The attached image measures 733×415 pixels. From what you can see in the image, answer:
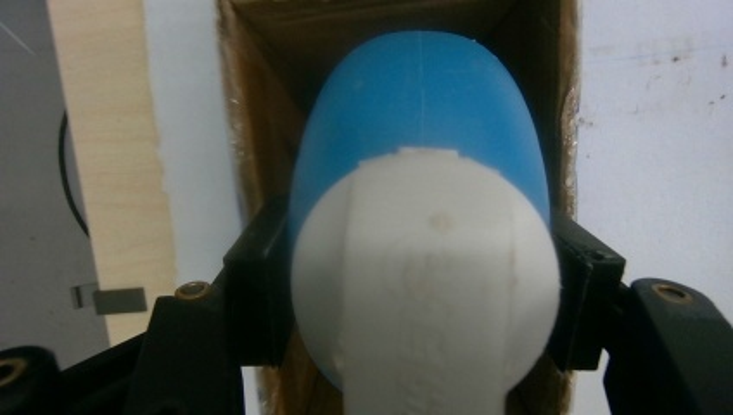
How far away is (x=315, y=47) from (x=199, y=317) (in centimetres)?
10.8

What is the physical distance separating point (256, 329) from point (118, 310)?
0.952 feet

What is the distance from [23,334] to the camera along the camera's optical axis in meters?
1.060

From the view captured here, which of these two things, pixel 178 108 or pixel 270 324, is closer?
pixel 270 324

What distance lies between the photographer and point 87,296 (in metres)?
0.319

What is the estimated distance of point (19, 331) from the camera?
1.059 m

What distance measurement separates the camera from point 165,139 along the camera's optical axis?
27.9 cm

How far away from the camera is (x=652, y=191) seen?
25.9 centimetres

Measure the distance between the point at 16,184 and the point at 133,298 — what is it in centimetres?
105.9

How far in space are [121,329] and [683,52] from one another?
1.509 feet

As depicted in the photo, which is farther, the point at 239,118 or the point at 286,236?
the point at 239,118

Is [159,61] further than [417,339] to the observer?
Yes

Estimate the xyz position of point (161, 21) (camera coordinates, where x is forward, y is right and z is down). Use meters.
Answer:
(0.269, -0.148, -0.135)

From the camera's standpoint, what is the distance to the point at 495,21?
125 millimetres

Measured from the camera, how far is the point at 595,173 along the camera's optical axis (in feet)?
0.853

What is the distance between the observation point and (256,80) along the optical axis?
12.3 cm

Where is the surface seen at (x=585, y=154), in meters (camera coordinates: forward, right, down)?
(0.259, 0.151, -0.037)

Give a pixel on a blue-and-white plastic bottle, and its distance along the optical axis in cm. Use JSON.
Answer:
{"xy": [420, 199], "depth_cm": 6.0}
